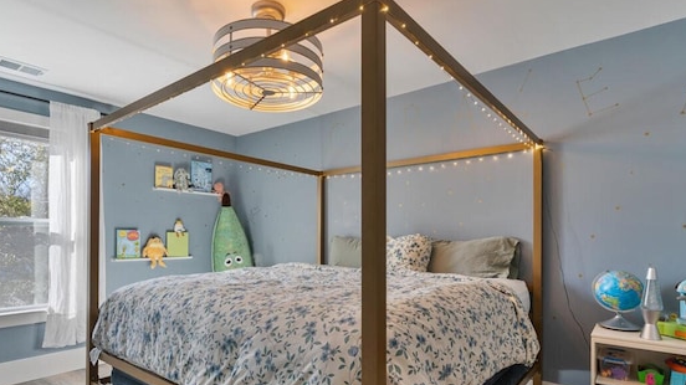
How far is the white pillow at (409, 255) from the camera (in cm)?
273.2
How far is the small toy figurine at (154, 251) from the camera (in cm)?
374.4
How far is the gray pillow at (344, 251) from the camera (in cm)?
328.3
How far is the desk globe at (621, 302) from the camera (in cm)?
202.7
